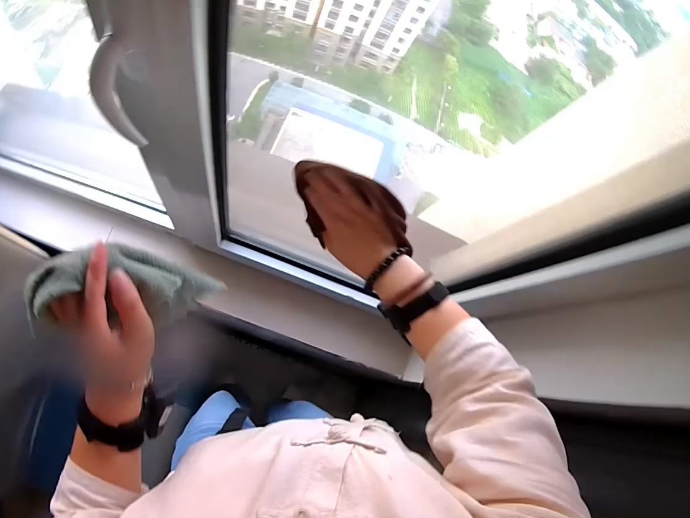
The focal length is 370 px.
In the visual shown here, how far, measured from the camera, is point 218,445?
24.9cm

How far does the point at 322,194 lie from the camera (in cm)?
40.4

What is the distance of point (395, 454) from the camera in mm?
254

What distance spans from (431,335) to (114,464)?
34.5 centimetres

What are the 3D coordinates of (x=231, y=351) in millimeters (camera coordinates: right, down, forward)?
(-365, 294, 1132)

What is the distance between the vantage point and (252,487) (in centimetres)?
20.7

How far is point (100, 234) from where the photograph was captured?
2.342 ft

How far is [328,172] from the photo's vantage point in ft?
1.26

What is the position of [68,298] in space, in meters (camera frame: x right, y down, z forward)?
(-0.190, 0.021, 0.205)

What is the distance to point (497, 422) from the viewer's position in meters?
0.27

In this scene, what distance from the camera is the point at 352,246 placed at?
1.373 feet

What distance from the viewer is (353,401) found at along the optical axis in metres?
1.20

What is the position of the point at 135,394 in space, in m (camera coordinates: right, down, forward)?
(-0.177, 0.110, 0.263)
